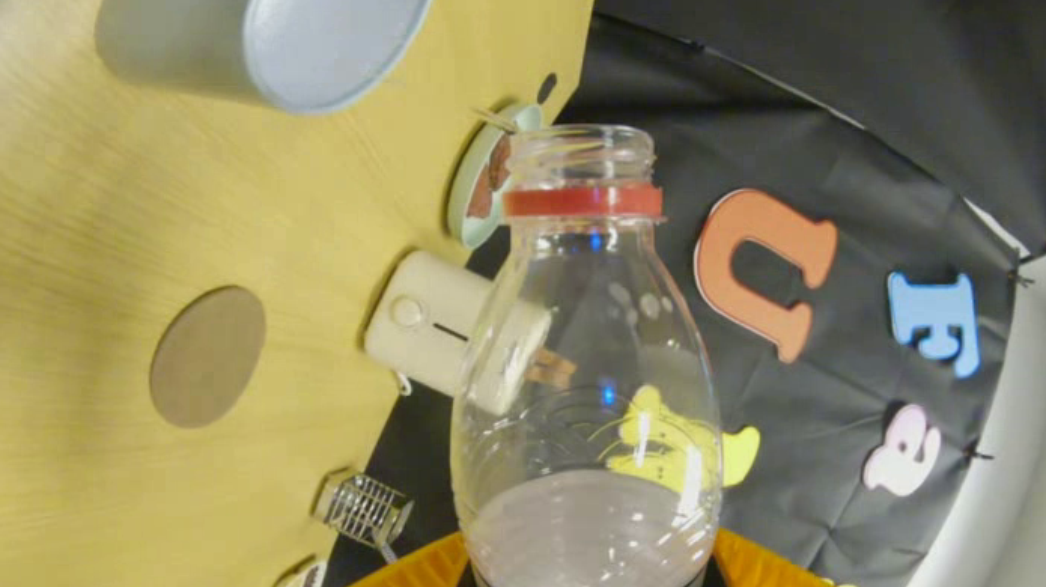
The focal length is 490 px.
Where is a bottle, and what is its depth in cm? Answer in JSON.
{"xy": [584, 444], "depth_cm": 9.0}
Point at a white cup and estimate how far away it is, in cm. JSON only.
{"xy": [291, 50], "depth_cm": 7.7}
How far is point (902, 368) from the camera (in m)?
0.994
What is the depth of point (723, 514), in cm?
87.1
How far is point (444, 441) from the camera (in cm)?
76.2
